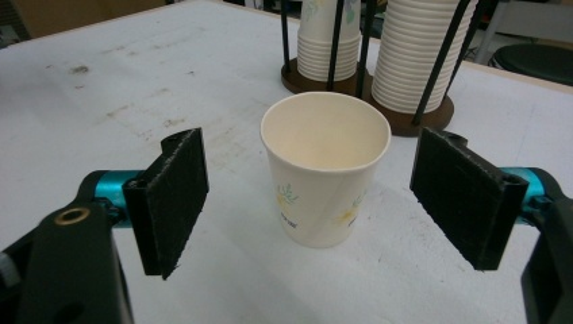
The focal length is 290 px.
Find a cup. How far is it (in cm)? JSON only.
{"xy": [325, 177], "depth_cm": 14.0}
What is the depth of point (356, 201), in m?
0.163
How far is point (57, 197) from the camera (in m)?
0.228
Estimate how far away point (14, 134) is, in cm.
29.1
